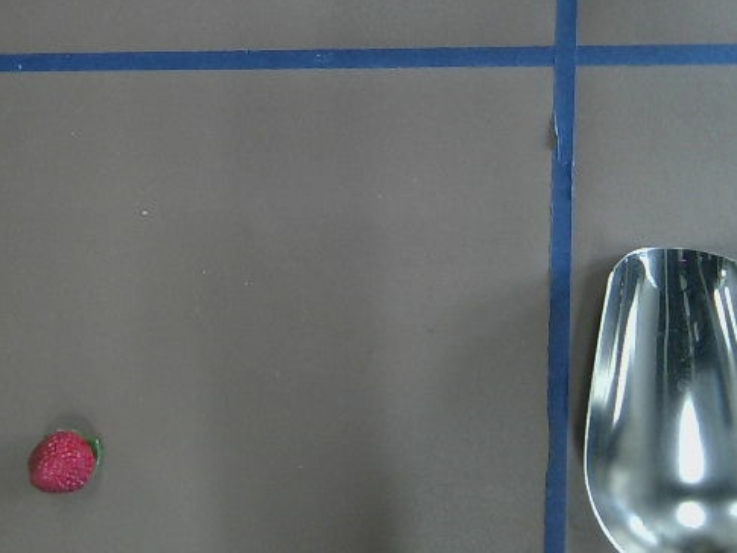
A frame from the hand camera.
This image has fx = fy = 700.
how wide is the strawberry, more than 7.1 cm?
No
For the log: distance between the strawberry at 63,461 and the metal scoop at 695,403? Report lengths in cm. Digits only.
30.2
